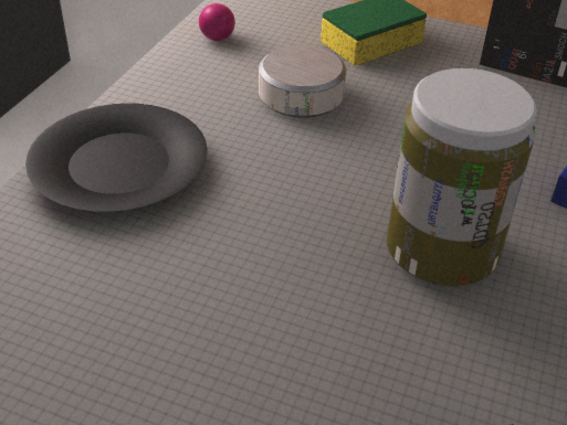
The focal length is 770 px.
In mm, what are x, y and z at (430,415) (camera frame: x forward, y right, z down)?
(488, 93, 129)

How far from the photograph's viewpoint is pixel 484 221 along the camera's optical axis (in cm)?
52.4

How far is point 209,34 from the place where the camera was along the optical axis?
0.821 metres

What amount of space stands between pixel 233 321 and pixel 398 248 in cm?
13.4

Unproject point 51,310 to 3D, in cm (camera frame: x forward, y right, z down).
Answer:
(54.5, -16.4, 7.0)

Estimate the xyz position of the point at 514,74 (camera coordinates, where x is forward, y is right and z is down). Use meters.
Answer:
(0.801, 0.242, -0.145)

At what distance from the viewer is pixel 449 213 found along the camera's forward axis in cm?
51.9

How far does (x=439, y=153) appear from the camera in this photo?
19.44 inches

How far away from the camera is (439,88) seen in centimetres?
51.5

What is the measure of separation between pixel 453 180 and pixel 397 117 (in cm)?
24.6

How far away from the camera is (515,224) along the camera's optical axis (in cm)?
62.5

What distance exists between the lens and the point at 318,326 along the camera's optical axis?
54.0 centimetres

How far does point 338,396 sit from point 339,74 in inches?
13.40

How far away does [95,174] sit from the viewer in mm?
654

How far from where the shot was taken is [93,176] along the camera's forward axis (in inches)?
25.70

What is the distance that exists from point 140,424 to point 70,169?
0.868 ft
